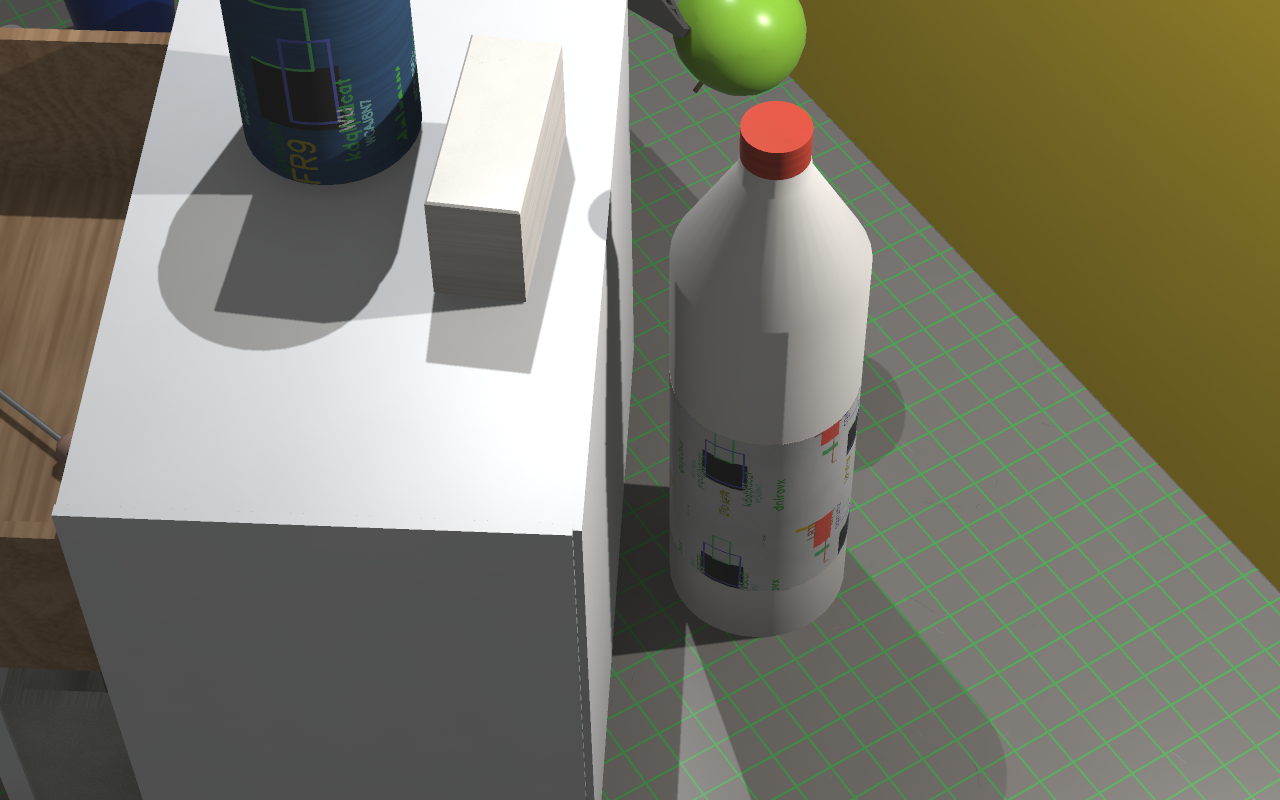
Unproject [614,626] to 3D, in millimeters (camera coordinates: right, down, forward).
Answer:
(-13, 112, 1263)

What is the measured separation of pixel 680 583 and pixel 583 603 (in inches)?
9.74

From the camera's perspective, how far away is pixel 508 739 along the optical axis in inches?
43.24

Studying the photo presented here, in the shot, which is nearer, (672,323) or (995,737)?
(672,323)

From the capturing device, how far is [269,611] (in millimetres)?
1030

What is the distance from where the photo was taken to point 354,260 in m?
1.068

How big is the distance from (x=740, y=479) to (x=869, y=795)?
0.552 ft

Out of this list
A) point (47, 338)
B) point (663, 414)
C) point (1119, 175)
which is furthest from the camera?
point (1119, 175)

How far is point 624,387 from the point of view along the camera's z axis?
1.283 m

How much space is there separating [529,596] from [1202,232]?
57.7cm

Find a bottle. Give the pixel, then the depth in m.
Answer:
(765, 383), 1.103 m

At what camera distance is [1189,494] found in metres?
1.567

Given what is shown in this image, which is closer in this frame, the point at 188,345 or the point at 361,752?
the point at 188,345

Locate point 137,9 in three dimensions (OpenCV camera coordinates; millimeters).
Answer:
(-281, -219, 1427)

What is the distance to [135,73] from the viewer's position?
3.971 feet

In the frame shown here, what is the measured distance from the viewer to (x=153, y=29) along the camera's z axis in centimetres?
144.8

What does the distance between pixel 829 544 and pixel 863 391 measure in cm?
15.5

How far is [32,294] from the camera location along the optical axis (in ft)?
4.012
